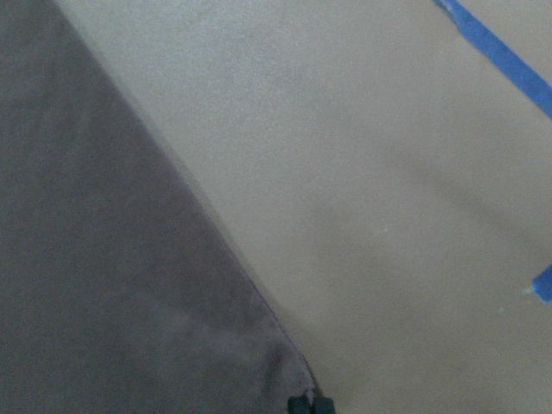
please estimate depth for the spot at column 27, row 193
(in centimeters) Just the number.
19.8
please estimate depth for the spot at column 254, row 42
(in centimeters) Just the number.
19.4
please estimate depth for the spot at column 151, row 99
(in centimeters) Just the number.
19.8
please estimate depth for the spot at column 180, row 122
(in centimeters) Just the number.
19.3
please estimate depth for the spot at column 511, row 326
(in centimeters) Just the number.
15.8
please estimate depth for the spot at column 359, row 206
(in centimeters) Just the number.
17.4
